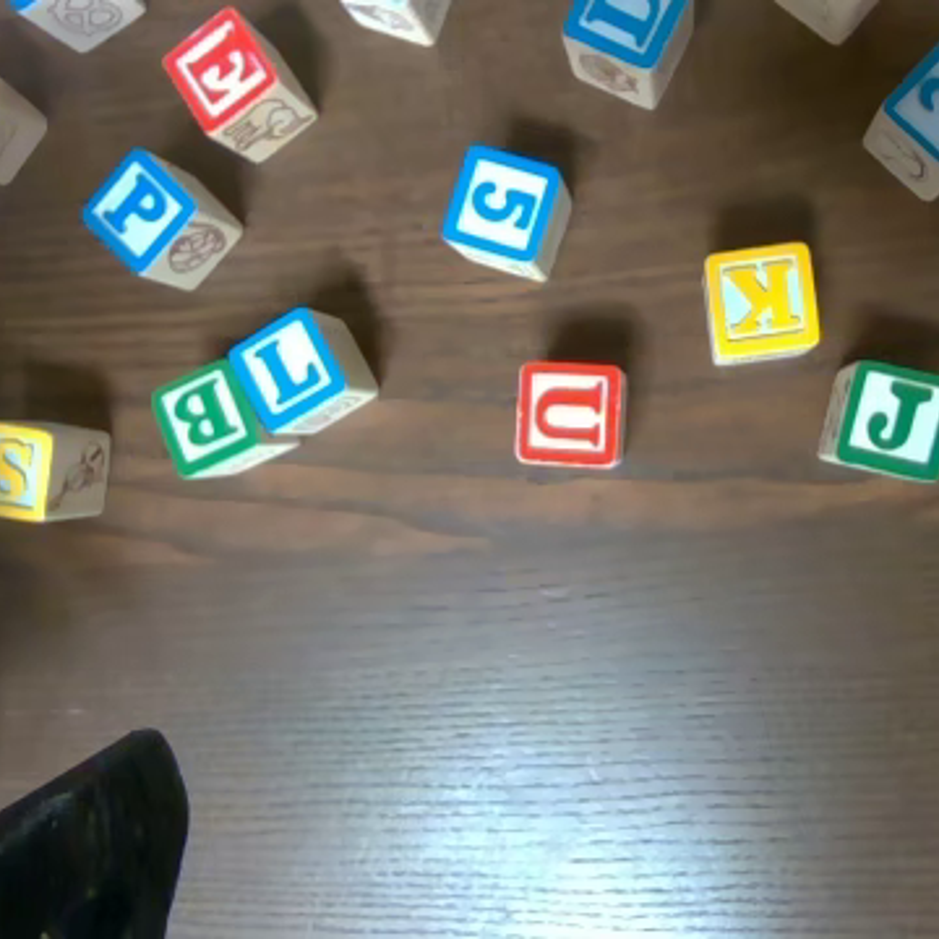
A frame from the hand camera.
<question>To push the yellow cube located at (760, 277) toward the gripper, which side of it should your hand go on, right or left, as seen from the camera?</question>
<answer>right</answer>
<question>From which side of the photo should a sideways-moving cover start so that the red-faced block located at (569, 434) stays visible longer than the yellow cube located at (760, 277), right or left?</question>
<answer>right</answer>
